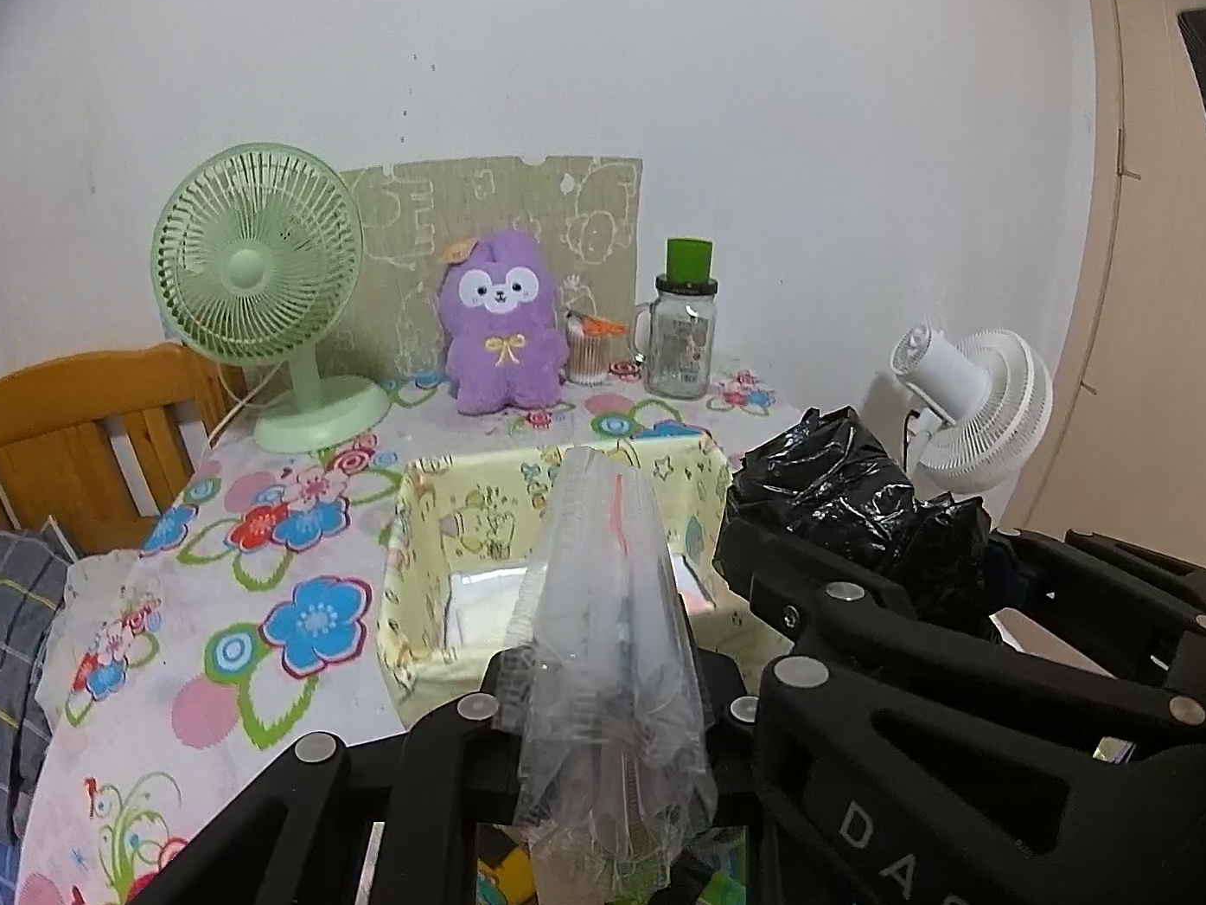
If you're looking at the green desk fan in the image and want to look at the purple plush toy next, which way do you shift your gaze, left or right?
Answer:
right
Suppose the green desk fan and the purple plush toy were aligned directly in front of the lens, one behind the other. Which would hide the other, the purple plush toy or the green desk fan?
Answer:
the green desk fan
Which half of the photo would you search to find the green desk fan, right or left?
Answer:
left
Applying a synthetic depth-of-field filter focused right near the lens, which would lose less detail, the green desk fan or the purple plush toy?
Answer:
the green desk fan
